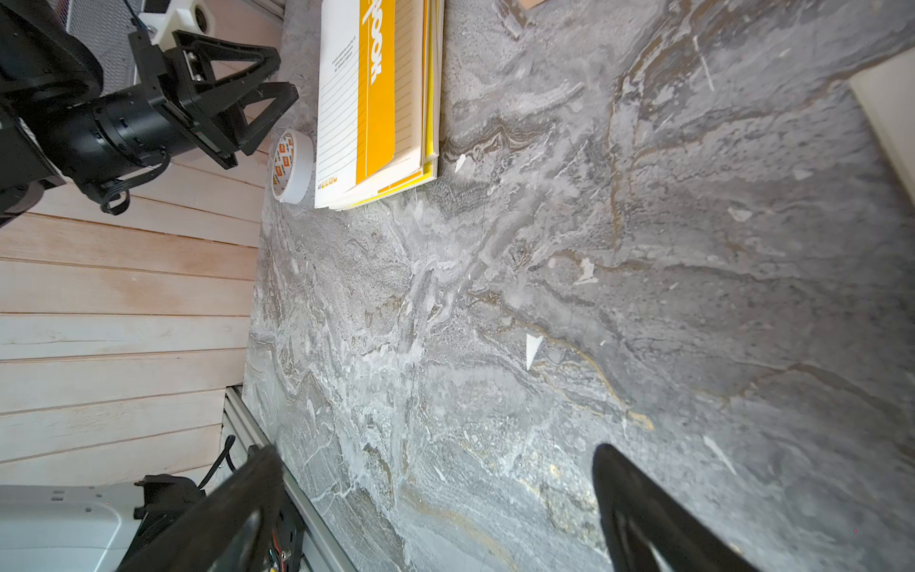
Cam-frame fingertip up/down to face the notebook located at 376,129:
up
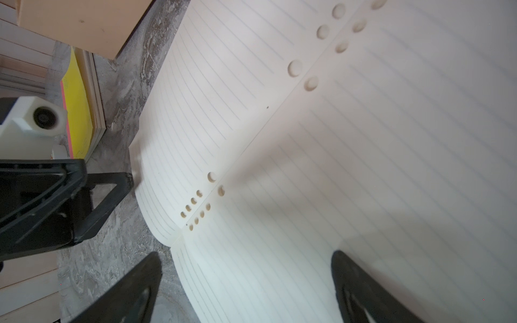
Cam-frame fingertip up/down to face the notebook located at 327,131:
up
